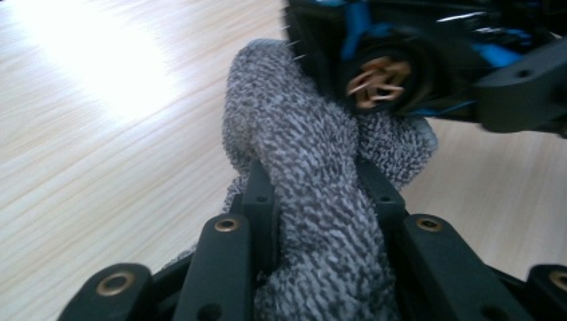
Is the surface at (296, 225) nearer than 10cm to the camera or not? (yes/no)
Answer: yes
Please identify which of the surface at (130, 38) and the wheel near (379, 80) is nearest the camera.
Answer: the wheel near (379, 80)
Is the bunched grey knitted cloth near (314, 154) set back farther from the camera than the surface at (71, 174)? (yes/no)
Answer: no
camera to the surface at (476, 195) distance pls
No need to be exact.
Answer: approximately 20cm
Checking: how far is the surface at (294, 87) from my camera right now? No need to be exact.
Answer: approximately 9cm
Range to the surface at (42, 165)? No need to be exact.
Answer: approximately 18cm
